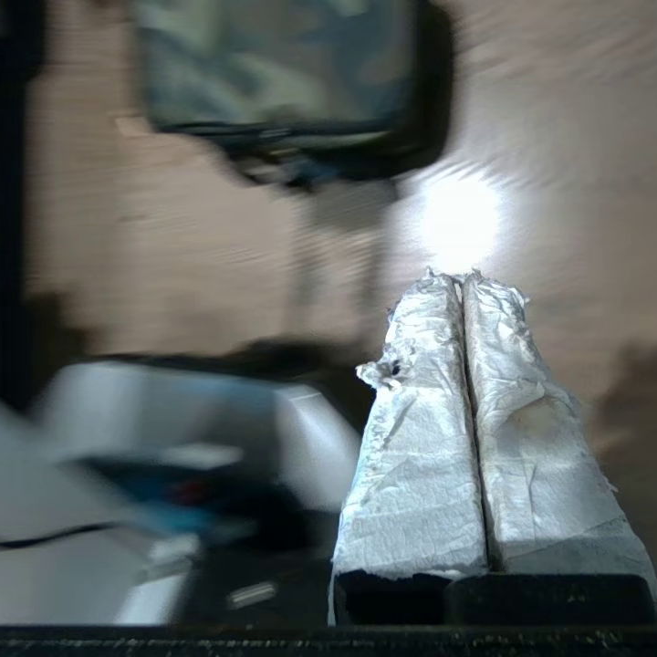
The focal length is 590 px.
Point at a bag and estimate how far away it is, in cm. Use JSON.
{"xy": [278, 63], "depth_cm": 60.4}
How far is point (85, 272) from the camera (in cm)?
87.4
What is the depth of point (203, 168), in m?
0.817
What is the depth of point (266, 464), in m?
0.572
